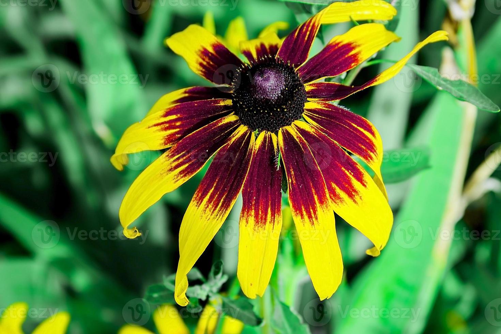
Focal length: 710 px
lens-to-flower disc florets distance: 18 centimetres
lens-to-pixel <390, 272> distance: 24 centimetres
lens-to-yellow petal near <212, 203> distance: 18 centimetres
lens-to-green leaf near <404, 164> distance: 20 centimetres
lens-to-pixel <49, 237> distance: 28 centimetres
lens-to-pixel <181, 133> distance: 19 centimetres
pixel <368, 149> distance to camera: 18 centimetres
